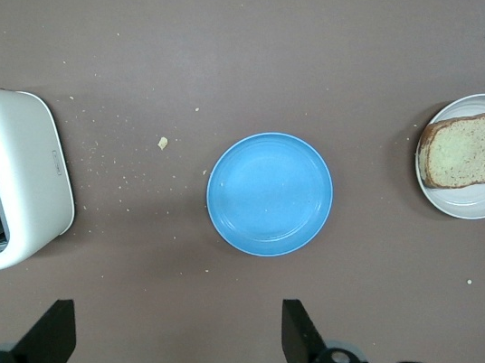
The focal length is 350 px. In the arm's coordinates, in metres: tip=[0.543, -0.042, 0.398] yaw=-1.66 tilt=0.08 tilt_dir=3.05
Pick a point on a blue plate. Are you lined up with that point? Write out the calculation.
Blue plate: at (270, 192)
Going straight down, the gripper lands at: (195, 170)
Offset right in the image ~ 0.119 m
Offset up in the image ~ -0.039 m
Image right, in the arm's axes = (cos(yaw), sin(yaw)) = (cos(-1.66), sin(-1.66)) = (-0.089, -0.996)
Image up, in the arm's axes = (-sin(yaw), cos(yaw)) = (0.996, -0.089)
Move = offset right * image right + offset up * image up = 0.119 * (-0.089, -0.996) + (-0.039) * (0.996, -0.089) = (-0.049, -0.115) m
Goal = tip + move = (0.543, -0.042) + (-0.049, -0.115) = (0.494, -0.157) m
Length of the move = sqrt((-0.049)**2 + (-0.115)**2) = 0.125 m
Lined up (within 0.02 m)? 0.125 >= 0.02, so no
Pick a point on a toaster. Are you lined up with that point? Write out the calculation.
Toaster: at (19, 162)
Going straight down, the gripper lands at: (195, 170)
Offset right in the image ~ -0.206 m
Offset up in the image ~ 0.038 m
Image right, in the arm's axes = (cos(yaw), sin(yaw)) = (cos(-1.66), sin(-1.66)) = (-0.089, -0.996)
Image up, in the arm's axes = (-sin(yaw), cos(yaw)) = (0.996, -0.089)
Move = offset right * image right + offset up * image up = -0.206 * (-0.089, -0.996) + 0.038 * (0.996, -0.089) = (0.056, 0.202) m
Goal = tip + move = (0.543, -0.042) + (0.056, 0.202) = (0.599, 0.160) m
Length of the move = sqrt(0.056**2 + 0.202**2) = 0.210 m
Lined up (within 0.02 m)? 0.210 >= 0.02, so no
